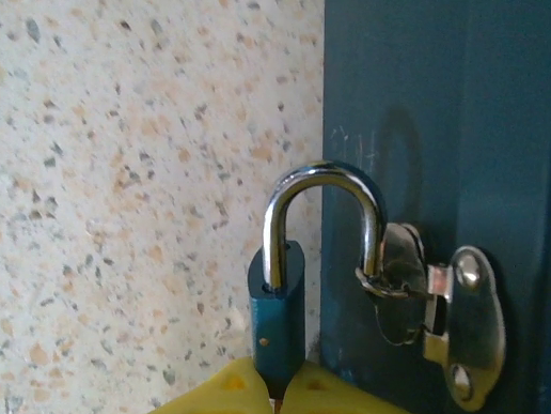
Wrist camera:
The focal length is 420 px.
Q1. Roughly how far is the padlock at pixel (277, 286) from the hasp at pixel (462, 328) in the actual scene?
A. 1.0 centimeters
B. 0.5 centimeters
C. 3.3 centimeters
D. 1.8 centimeters
A1. C.

Q2. Which is the closer of the two, the point at (177, 379) or the hasp at pixel (462, 328)?
A. the hasp at pixel (462, 328)
B. the point at (177, 379)
A2. A.

Q3. Camera distance of the padlock at pixel (277, 286)?
A. 12.6 centimeters
B. 4.9 centimeters
C. 7.9 centimeters
A3. C.

